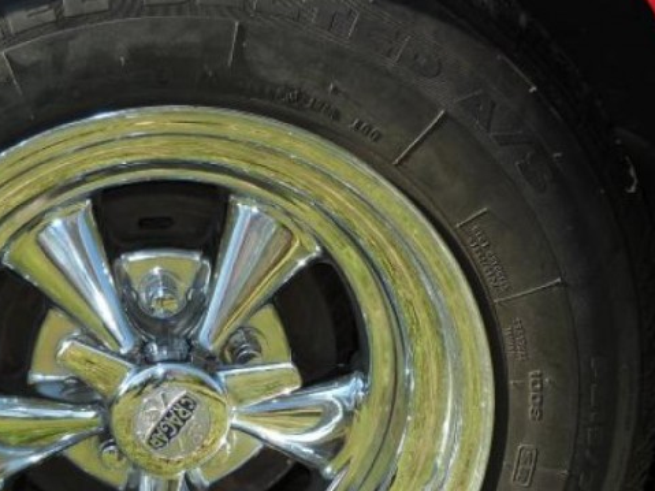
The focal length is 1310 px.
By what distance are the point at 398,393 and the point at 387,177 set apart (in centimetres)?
49

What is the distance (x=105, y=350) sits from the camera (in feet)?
7.17

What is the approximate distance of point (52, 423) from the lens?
7.25 ft

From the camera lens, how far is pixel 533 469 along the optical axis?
203 cm

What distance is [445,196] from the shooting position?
191cm

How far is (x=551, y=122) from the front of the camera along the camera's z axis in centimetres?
188

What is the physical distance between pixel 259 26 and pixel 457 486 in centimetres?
80

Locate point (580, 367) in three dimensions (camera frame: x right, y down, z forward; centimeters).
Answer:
(38, 18, 199)

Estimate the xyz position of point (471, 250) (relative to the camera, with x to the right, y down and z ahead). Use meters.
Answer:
(0.21, 0.01, 1.94)

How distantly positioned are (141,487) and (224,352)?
28 centimetres

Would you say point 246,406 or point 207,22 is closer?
point 207,22

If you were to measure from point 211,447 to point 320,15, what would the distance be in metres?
0.80

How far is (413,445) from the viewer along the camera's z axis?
2.20 m

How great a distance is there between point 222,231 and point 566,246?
1.92ft

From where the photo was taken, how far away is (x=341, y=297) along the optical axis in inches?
92.0

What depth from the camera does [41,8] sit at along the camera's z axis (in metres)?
1.74

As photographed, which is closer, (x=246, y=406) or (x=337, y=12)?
(x=337, y=12)

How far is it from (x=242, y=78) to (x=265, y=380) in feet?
2.12

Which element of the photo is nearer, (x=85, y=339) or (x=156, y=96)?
(x=156, y=96)

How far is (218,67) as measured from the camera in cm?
180

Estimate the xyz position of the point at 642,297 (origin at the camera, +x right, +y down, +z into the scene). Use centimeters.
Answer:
(47, 8, 199)
